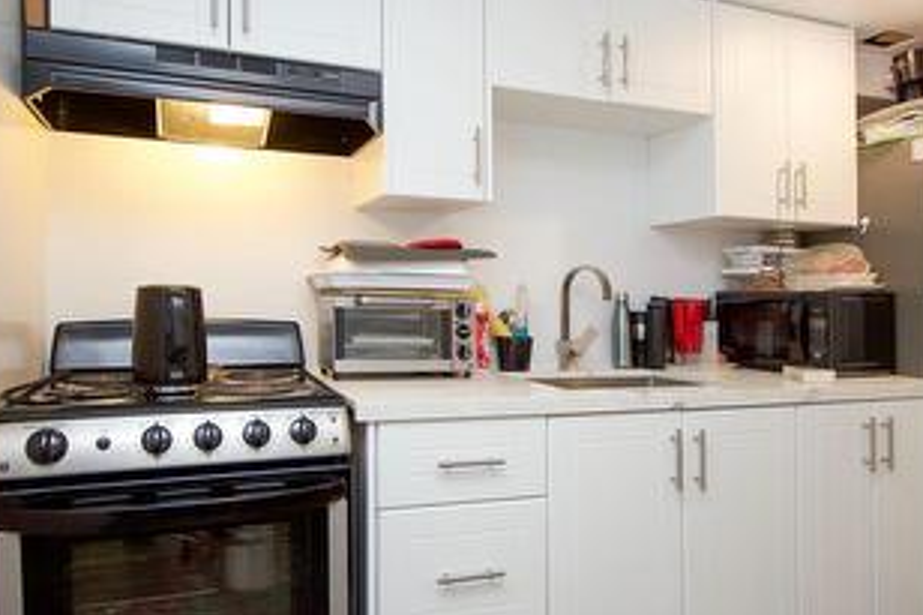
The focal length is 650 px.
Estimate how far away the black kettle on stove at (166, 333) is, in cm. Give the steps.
Opposite edges: (170, 284), (170, 396)
Physical span ~ 25.5 cm
Span in pixels = 396 - 284 = 112 px
Depth = focal length * physical span / span in pixels = 650 * 25.5 / 112 = 148.0 cm
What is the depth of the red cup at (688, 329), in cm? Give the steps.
Opposite edges: (689, 296), (689, 360)
Physical span ~ 23.8 cm
Span in pixels = 360 - 296 = 64 px
Depth = focal length * physical span / span in pixels = 650 * 23.8 / 64 = 241.7 cm
